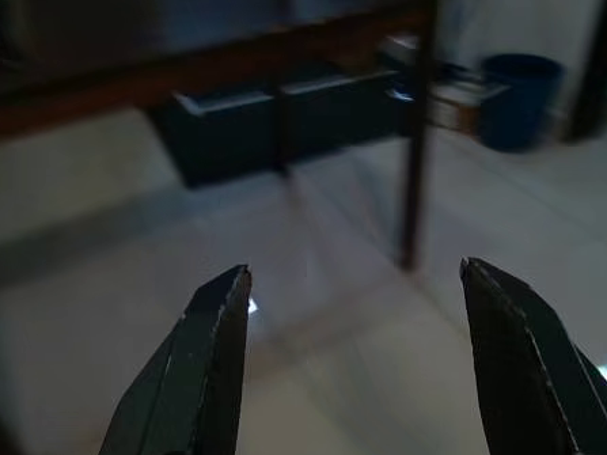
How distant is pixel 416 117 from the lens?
1064 millimetres

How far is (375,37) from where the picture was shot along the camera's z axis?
89.1 centimetres

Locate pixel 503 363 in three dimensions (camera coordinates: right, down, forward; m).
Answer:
(0.032, 0.022, 0.088)

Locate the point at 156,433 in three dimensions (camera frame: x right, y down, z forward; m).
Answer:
(-0.018, 0.025, 0.069)

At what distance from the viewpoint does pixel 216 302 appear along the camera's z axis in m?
0.09

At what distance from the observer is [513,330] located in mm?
84

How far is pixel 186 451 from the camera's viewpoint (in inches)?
2.69

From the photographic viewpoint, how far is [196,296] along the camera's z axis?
97 millimetres

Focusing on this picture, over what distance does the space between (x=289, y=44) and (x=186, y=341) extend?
0.81 metres

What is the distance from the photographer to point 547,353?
0.08m

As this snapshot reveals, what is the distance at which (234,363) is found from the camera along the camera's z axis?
0.304ft

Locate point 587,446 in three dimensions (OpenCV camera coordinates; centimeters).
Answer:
(3.4, 2.6, 6.7)

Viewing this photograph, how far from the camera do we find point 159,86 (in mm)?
817
